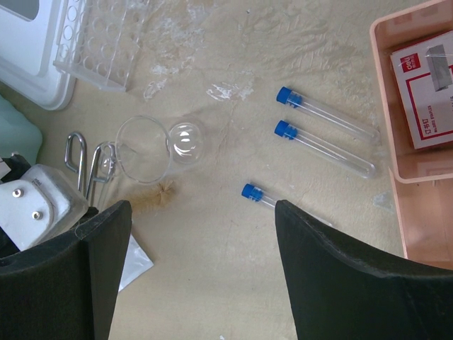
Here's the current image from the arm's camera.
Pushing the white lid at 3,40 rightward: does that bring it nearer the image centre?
Yes.

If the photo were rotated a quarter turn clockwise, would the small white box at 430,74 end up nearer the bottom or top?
Bottom.

